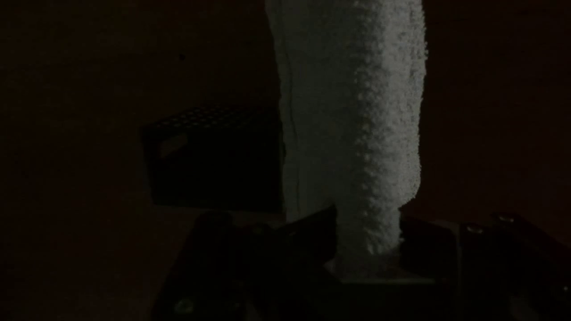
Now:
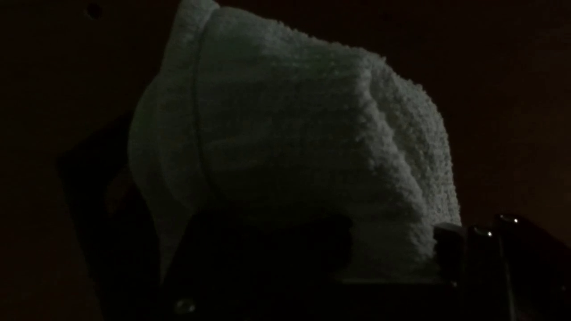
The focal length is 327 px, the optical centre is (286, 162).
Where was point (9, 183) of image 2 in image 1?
[139, 135]
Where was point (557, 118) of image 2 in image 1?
[506, 139]
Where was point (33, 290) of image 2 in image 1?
[144, 193]
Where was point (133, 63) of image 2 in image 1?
[199, 78]
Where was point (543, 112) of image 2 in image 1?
[490, 132]
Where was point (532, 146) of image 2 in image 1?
[482, 159]
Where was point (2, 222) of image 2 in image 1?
[135, 154]
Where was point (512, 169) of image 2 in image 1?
[462, 175]
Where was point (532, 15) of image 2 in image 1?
[472, 56]
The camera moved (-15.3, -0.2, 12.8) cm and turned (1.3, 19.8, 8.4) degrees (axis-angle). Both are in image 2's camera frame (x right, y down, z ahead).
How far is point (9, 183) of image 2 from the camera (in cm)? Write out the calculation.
Same point in image 1: (139, 135)
Lens distortion: small
Without the rotation = (139, 135) rotated by (-1.3, -19.8, -8.4) degrees = (-32, 174)
Disparity in x = -32 − 9 = -41 px
Pixels from centre = -32 − 286 = -318 px
Depth = (focal length × move right − pixels from centre × move ahead) / disparity = (327 × (-15.3) − (-318) × 12.8) / (-41) = (-5003.1 − (-4070.4)) / (-41) = -932.7 / (-41) = 22.7 cm
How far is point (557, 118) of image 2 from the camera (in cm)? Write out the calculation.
Same point in image 1: (506, 139)
Lens distortion: small
Without the rotation = (506, 139) rotated by (-1.3, -19.8, -8.4) degrees = (364, 130)
Disparity in x = 364 − 557 = -193 px
Pixels from centre = 364 − 286 = 78 px
Depth = (focal length × move right − pixels from centre × move ahead) / disparity = (327 × (-15.3) − 78 × 12.8) / (-193) = (-5003.1 − 998.4) / (-193) = -6001.5 / (-193) = 31.1 cm
